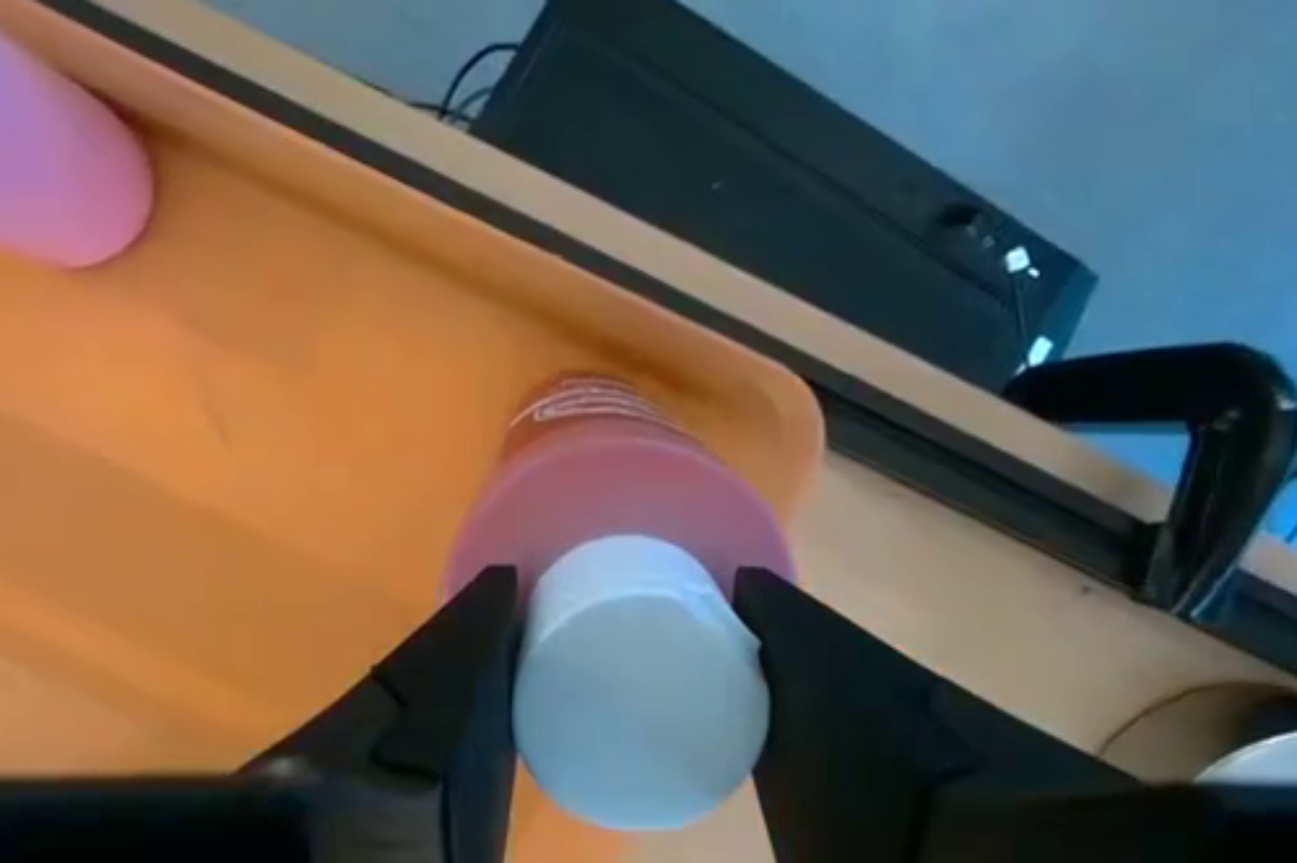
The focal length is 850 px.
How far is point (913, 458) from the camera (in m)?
0.251
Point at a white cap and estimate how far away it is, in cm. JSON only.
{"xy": [643, 684], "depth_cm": 8.7}
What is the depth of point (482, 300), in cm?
25.8
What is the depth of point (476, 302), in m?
0.259
